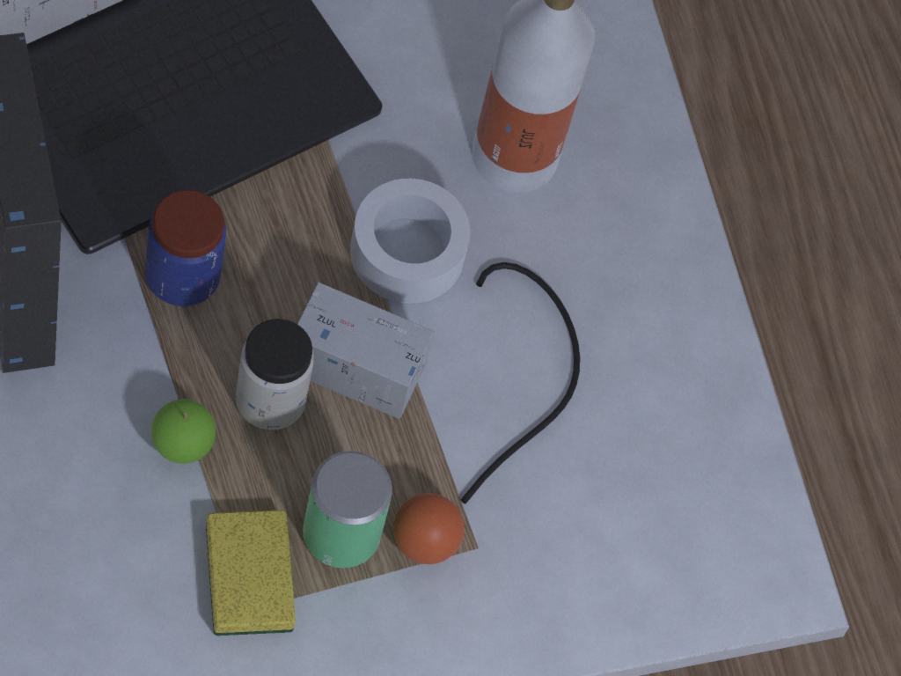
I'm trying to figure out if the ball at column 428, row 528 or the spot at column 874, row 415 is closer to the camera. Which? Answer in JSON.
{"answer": "ball at column 428, row 528"}
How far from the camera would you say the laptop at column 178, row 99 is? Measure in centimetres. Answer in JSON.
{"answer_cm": 345}
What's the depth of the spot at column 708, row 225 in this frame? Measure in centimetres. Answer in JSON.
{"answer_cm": 347}
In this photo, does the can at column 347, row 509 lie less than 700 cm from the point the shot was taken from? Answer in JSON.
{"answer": true}
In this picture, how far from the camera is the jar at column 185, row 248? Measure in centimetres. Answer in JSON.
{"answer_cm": 326}
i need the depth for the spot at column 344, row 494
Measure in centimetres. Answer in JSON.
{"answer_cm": 317}
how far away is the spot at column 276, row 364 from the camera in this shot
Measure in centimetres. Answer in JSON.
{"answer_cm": 321}
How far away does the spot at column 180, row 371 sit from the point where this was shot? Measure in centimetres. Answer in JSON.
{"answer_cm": 332}
